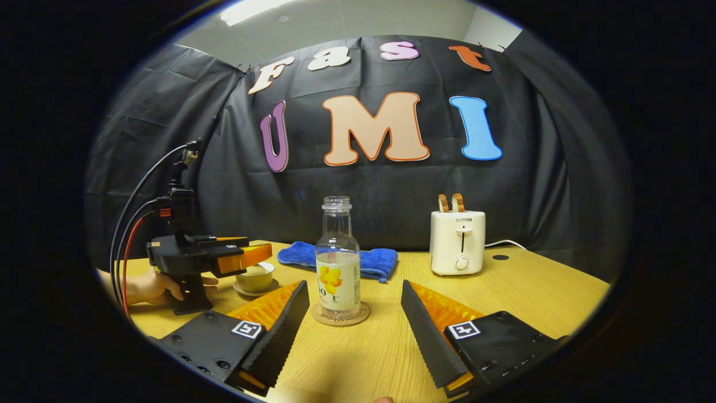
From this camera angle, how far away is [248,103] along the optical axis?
813mm

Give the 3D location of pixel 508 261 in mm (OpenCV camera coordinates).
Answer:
(467, 209, 397)

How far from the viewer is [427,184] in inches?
24.49

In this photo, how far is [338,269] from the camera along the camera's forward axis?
0.828 ft

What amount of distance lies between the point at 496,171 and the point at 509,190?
97 millimetres

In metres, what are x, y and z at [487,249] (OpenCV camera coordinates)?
(0.491, 0.205, 0.546)

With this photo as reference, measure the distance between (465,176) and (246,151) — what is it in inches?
39.55

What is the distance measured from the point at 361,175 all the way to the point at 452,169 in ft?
1.121

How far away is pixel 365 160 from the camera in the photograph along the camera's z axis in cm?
67.7

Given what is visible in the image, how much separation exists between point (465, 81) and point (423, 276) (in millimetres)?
926

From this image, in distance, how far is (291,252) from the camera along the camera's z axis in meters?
0.534

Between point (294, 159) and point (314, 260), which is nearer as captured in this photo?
point (314, 260)

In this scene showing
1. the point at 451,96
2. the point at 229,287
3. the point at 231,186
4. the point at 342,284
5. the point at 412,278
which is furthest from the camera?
the point at 231,186

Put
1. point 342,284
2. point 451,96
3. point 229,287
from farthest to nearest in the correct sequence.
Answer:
point 451,96 → point 229,287 → point 342,284

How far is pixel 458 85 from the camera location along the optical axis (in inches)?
22.58

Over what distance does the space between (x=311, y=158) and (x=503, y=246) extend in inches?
35.20

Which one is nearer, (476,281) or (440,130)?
(476,281)

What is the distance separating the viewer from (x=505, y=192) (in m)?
0.526

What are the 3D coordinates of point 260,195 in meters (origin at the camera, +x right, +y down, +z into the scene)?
(-0.454, -0.035, 0.768)

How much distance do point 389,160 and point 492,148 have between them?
42.0 centimetres

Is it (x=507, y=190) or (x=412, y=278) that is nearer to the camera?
(x=412, y=278)

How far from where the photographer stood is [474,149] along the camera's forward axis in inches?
22.31

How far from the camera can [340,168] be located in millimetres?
702
